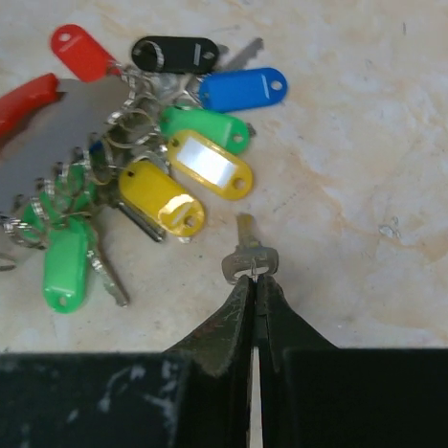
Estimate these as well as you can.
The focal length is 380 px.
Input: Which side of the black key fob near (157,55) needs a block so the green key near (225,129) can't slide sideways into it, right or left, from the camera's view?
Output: right
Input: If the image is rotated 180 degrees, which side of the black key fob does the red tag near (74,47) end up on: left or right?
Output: right
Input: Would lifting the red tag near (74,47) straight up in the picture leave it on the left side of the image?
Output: yes
